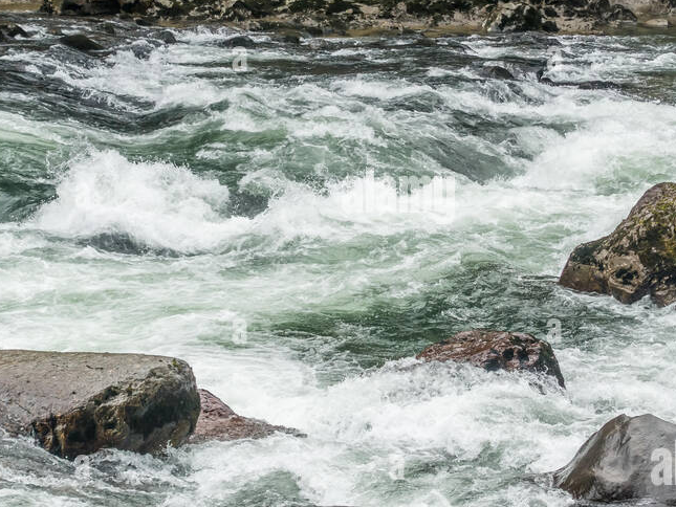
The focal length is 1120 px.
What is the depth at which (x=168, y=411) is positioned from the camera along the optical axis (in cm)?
813

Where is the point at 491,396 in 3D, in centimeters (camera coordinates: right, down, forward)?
(121, 113, 879)

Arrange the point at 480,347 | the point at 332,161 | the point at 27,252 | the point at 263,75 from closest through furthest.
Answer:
the point at 480,347 → the point at 27,252 → the point at 332,161 → the point at 263,75

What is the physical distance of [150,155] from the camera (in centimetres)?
1549

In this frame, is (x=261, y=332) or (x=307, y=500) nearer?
(x=307, y=500)

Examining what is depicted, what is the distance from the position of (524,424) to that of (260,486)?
2.12 meters

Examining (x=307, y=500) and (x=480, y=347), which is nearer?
(x=307, y=500)

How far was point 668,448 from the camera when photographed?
7.32 m

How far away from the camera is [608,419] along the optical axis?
839cm

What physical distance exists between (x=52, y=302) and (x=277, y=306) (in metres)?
2.18

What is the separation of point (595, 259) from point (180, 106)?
28.6 feet

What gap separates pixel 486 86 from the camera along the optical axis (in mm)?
19505

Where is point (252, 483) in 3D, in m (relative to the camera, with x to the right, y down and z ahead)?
(-0.58, 1.56, 7.62)

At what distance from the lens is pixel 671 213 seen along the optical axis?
36.0ft

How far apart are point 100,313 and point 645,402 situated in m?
5.17

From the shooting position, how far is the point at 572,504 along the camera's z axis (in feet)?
23.6

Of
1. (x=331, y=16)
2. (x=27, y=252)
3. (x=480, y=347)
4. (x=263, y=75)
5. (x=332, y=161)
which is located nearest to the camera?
(x=480, y=347)

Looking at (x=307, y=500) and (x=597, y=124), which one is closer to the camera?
(x=307, y=500)

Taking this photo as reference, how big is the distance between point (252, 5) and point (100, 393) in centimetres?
1899

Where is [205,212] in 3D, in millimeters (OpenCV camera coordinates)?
(-1617, -509, 13816)

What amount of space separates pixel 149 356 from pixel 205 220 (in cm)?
531

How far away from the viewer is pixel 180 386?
8246mm

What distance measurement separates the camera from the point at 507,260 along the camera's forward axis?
12369 mm
